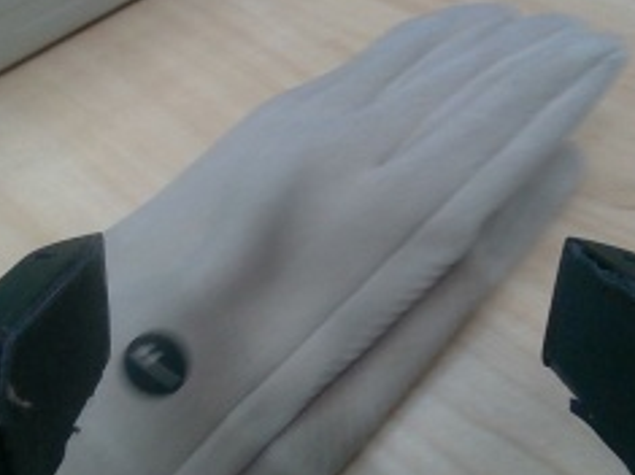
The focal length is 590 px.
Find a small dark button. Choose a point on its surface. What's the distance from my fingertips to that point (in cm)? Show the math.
Where the fingertips would meet: pixel (315, 279), depth ≈ 11.2 cm
Small dark button: pixel (155, 362), depth ≈ 12.8 cm
Ahead = object depth − fingertip depth = 12.8 − 11.2 = 1.6 cm
Right of the fingertips ≈ -3.4 cm
Down from the fingertips ≈ 1.9 cm
Total distance = √(ahead² + right² + down²) = √(1.6² + (-3.4)² + 1.9²) = 4.2 cm
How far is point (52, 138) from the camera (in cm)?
22.9
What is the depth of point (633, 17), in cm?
24.6
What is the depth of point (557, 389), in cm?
15.2
